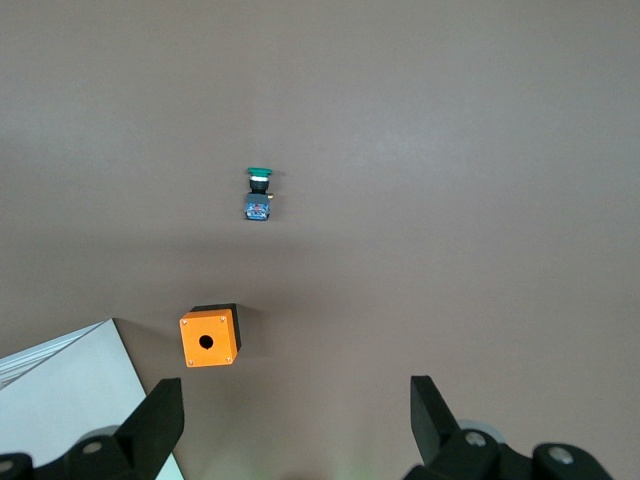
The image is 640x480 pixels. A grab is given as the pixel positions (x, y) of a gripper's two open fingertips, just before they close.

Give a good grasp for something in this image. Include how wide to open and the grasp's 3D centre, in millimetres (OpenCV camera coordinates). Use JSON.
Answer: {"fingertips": [[242, 204], [277, 207]], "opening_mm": 55, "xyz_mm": [-97, -54, 598]}

